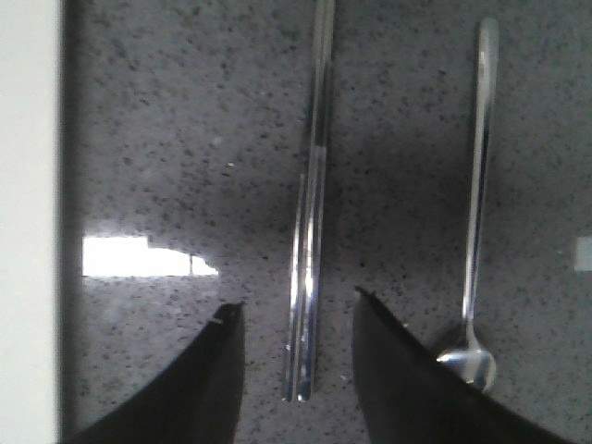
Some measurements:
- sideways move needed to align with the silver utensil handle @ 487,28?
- right by 8 cm
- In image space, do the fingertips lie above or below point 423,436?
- above
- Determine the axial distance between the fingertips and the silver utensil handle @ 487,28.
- about 11 cm
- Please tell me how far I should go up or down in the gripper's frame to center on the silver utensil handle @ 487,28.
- up by 8 cm
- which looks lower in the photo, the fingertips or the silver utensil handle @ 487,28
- the fingertips
